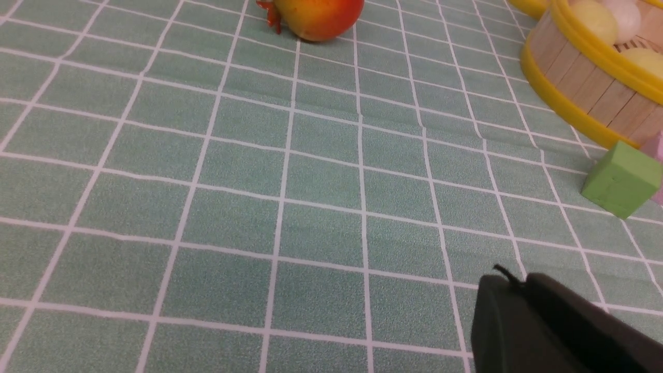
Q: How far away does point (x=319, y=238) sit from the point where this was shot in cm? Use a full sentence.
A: From the lens, point (x=319, y=238) is about 24.6 centimeters away.
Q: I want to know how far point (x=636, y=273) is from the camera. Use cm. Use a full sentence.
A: The range from the camera to point (x=636, y=273) is 29.3 centimeters.
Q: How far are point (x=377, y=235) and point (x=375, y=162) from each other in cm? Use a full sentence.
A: The direct distance between point (x=377, y=235) and point (x=375, y=162) works out to 6.1 centimeters.
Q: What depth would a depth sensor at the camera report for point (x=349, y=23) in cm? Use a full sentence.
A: Point (x=349, y=23) appears at a camera distance of 36.9 centimeters.
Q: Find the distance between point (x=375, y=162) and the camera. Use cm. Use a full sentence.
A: Point (x=375, y=162) is at a depth of 30.0 centimeters.
